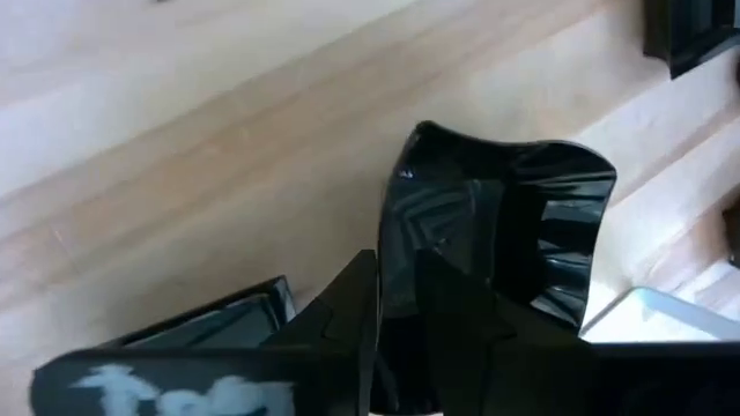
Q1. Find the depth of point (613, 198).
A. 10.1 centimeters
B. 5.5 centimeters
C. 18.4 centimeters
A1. C. 18.4 centimeters

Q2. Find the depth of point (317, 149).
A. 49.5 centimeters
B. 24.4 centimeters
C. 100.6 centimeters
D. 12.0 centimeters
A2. D. 12.0 centimeters

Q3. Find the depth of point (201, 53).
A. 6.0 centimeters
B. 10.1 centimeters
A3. B. 10.1 centimeters

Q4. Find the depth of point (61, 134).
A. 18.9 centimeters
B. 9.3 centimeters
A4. B. 9.3 centimeters

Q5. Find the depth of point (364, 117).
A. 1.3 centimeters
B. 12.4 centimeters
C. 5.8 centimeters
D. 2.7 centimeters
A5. B. 12.4 centimeters

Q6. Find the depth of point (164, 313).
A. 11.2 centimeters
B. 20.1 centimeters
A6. A. 11.2 centimeters

